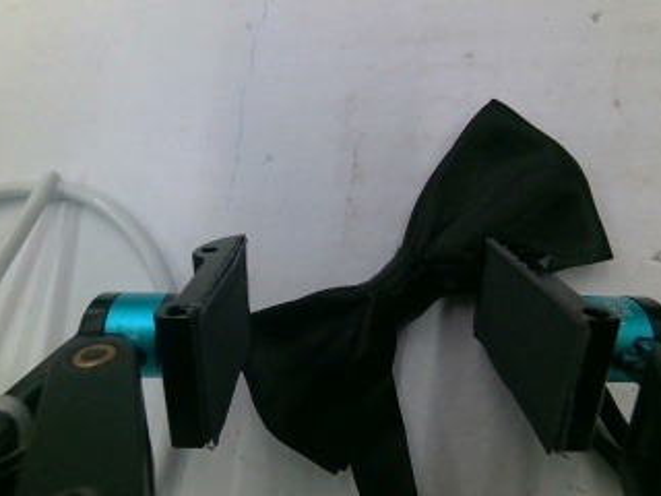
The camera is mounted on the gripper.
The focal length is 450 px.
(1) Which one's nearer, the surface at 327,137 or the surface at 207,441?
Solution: The surface at 207,441
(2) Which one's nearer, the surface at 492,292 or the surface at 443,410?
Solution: The surface at 492,292
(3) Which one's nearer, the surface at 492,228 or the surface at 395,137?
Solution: The surface at 492,228
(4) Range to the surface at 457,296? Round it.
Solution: 12 centimetres
